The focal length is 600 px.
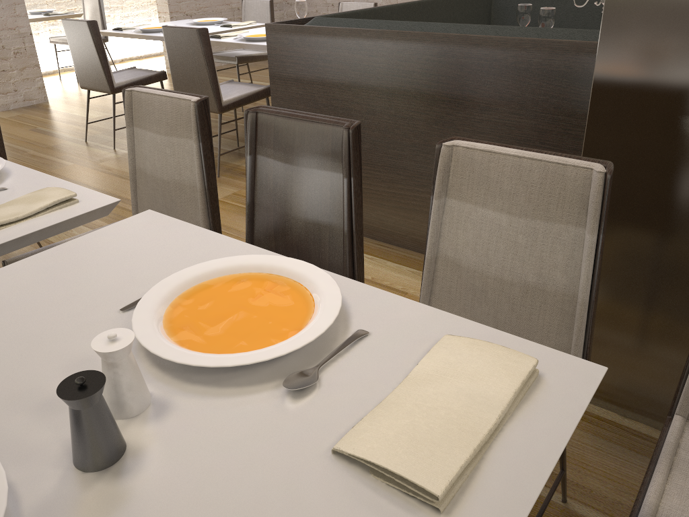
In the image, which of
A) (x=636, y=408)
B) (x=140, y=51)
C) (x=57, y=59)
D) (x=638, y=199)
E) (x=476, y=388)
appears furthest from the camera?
(x=140, y=51)

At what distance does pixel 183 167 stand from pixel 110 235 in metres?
0.64

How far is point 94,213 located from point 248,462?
910 millimetres

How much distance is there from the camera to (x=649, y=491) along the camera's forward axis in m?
0.97

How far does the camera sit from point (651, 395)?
5.60ft

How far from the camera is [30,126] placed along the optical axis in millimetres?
5130

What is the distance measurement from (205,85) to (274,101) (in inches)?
33.0

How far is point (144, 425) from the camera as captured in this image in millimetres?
737

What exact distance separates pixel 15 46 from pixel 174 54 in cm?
293

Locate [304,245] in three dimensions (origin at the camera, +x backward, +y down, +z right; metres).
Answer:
(-1.61, 0.03, -0.11)

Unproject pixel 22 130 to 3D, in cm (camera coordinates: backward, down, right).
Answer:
(-500, -86, -270)

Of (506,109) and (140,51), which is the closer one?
(506,109)

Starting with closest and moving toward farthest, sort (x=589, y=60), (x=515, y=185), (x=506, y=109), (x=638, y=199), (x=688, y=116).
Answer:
1. (x=515, y=185)
2. (x=688, y=116)
3. (x=638, y=199)
4. (x=589, y=60)
5. (x=506, y=109)

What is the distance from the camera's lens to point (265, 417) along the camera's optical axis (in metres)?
0.74

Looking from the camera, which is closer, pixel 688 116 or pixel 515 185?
pixel 515 185

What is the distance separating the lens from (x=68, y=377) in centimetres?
67

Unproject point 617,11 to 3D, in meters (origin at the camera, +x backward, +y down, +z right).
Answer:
(-1.41, -0.52, 0.64)

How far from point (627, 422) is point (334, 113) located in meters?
1.76

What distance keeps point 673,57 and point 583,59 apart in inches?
27.7

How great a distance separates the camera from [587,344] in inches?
48.2

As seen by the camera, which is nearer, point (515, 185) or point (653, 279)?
point (515, 185)

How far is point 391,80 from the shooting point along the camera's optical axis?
2535 mm

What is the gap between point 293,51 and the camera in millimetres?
2803
